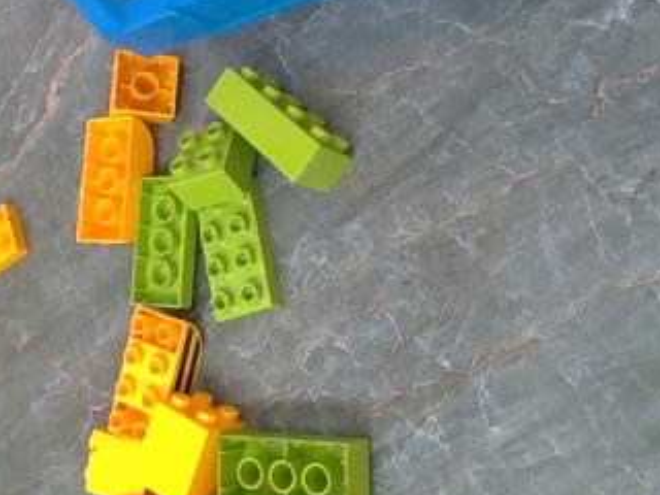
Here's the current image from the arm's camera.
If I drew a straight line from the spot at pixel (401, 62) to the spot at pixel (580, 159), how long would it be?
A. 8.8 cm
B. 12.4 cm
A
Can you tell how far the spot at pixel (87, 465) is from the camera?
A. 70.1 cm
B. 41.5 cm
B
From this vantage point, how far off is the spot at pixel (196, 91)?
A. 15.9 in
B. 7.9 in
A
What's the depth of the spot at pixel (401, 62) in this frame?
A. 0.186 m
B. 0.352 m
B
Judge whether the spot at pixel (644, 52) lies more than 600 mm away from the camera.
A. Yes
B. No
B
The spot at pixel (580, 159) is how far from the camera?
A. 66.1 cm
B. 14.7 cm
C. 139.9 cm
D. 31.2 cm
D
